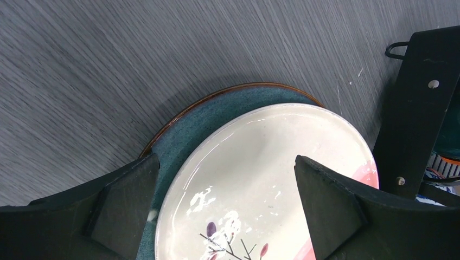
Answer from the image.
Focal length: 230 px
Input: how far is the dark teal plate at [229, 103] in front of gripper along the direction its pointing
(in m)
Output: 0.045 meters or so.
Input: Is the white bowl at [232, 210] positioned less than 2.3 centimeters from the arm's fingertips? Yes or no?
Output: no
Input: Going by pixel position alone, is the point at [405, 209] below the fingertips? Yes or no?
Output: Yes.
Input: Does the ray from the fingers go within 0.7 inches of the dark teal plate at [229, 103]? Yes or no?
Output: yes
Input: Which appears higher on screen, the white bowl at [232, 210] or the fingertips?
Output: In the picture, the fingertips appear higher than the white bowl at [232, 210].
